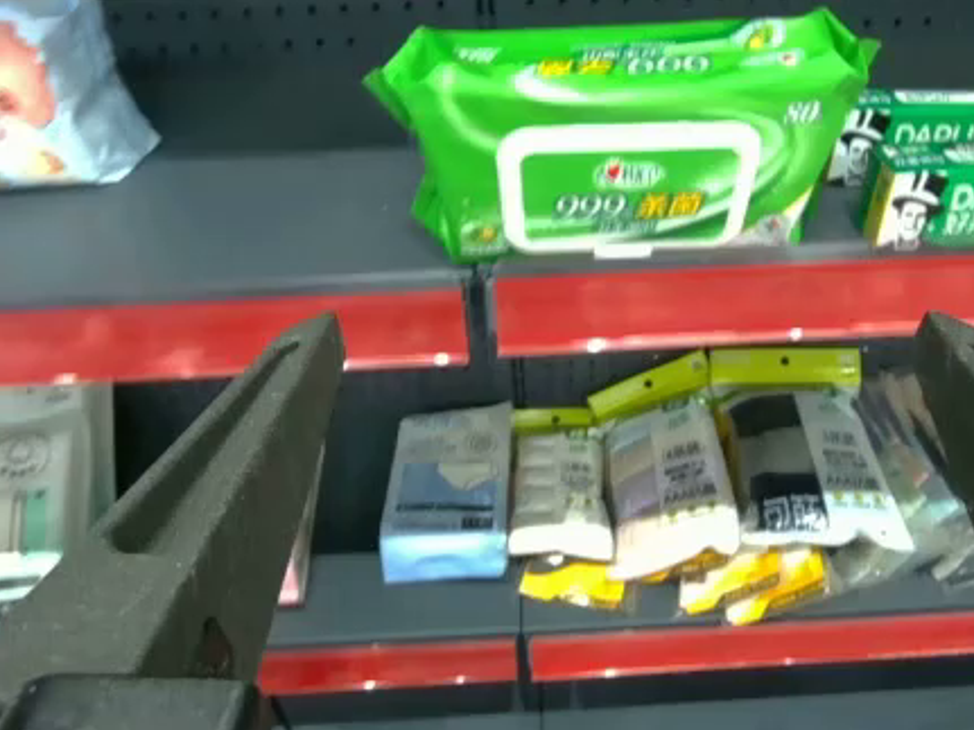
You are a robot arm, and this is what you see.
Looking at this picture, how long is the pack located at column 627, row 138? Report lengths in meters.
0.184 m
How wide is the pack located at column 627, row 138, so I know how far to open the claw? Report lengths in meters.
0.106 m
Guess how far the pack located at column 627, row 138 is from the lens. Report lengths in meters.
0.318 m
